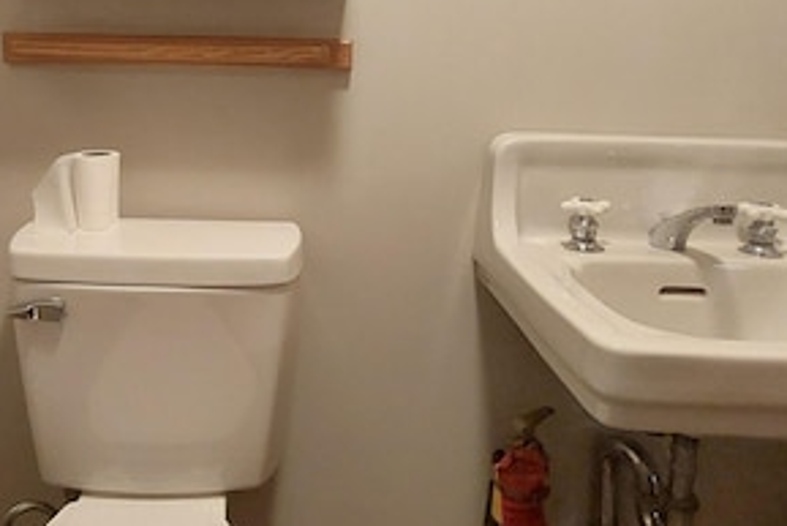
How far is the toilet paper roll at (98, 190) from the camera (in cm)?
107.6
